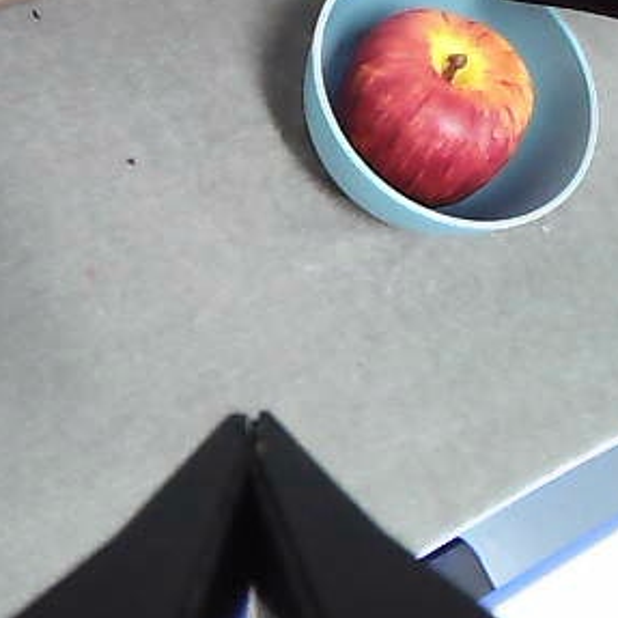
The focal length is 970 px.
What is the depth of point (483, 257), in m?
0.415
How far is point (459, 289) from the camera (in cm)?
40.7
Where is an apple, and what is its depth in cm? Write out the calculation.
Pixel: (436, 104)
Opposite edges: (353, 63), (517, 145)
Apparent size = sqrt((517 - 353)^2 + (145 - 63)^2) = 183 px
Physical size ≈ 7.0 cm
Depth = focal length * physical size / apparent size = 970 * 7.0 / 183 = 37.1 cm
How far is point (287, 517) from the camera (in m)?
0.098
